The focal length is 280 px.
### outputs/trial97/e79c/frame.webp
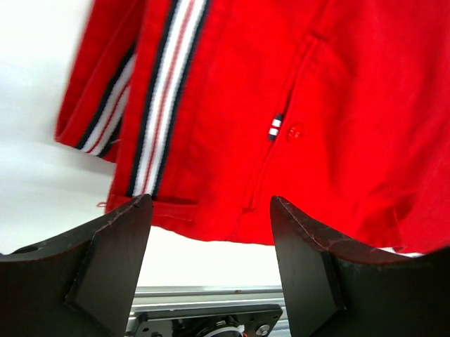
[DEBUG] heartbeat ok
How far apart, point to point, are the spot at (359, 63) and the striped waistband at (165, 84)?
Roughly 14.3 cm
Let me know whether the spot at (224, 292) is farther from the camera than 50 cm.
Nope
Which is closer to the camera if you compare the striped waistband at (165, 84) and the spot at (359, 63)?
The striped waistband at (165, 84)
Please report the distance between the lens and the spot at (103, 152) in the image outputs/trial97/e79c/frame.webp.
Roughly 16.9 cm
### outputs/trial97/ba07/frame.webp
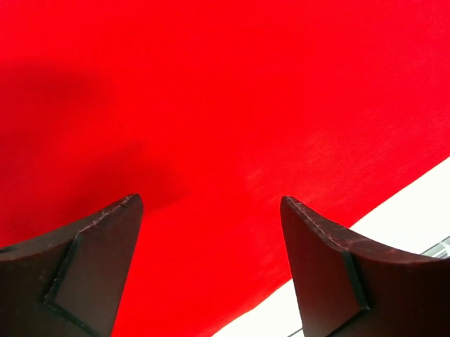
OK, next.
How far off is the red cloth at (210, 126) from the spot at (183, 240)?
Roughly 9.0 cm
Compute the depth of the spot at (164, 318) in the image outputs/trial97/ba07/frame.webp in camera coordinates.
Roughly 23.3 cm
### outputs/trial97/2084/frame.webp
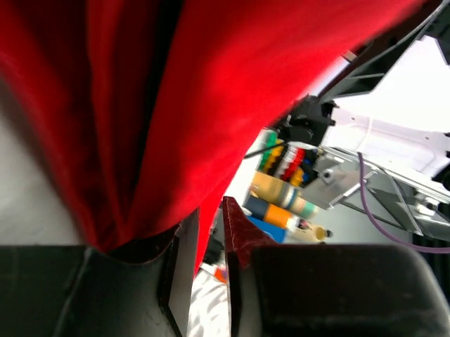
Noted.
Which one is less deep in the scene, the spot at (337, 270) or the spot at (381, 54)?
The spot at (337, 270)
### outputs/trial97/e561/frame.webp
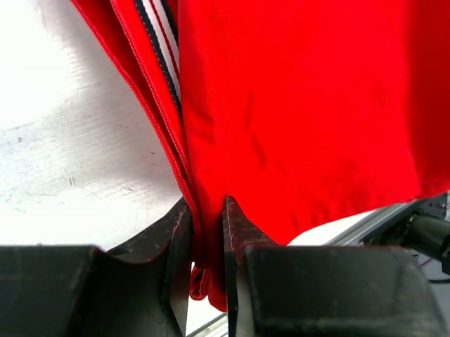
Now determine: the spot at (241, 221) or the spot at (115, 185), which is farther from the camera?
The spot at (115, 185)
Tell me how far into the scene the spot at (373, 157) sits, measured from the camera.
Roughly 24.7 cm
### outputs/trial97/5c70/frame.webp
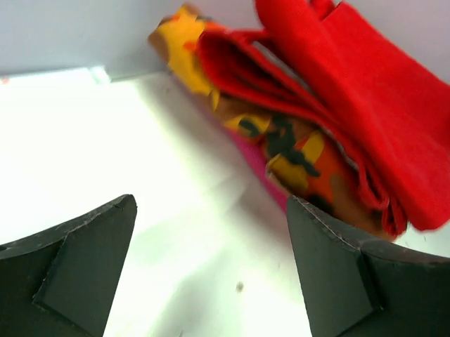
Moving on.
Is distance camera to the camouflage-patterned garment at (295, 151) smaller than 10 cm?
Nope
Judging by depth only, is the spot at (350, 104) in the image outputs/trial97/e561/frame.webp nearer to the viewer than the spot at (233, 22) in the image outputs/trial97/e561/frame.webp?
Nope
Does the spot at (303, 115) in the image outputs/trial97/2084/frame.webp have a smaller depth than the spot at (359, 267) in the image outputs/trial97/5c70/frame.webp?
Nope
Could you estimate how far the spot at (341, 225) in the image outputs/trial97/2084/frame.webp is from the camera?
Roughly 286.0 cm
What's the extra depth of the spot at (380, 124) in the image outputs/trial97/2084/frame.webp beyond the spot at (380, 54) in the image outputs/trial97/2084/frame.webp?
Roughly 22.4 cm
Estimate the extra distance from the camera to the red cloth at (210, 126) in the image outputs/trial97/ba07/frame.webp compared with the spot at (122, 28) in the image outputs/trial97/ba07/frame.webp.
Roughly 3.5 cm
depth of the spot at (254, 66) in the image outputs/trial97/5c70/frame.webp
Roughly 21.6 cm
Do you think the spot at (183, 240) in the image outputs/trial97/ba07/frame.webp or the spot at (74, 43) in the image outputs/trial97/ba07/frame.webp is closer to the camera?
The spot at (74, 43) in the image outputs/trial97/ba07/frame.webp
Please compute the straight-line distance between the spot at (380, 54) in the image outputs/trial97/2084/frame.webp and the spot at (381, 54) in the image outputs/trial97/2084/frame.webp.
Roughly 0.2 cm
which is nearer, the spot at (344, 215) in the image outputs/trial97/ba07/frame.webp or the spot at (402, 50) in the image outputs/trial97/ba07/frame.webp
The spot at (402, 50) in the image outputs/trial97/ba07/frame.webp
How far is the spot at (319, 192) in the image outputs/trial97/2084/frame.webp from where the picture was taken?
Roughly 109.9 cm
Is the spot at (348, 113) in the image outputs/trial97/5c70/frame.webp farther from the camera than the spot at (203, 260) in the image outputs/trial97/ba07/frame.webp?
Nope
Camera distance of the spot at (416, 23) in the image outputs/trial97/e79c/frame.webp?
Roughly 20.9 cm
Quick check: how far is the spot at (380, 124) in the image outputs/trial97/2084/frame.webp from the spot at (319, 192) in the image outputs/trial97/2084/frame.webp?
Roughly 65.9 cm
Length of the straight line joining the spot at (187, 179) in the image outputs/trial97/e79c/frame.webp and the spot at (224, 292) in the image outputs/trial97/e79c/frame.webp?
Roughly 19.2 cm
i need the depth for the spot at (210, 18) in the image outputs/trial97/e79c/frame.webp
Roughly 14.0 cm
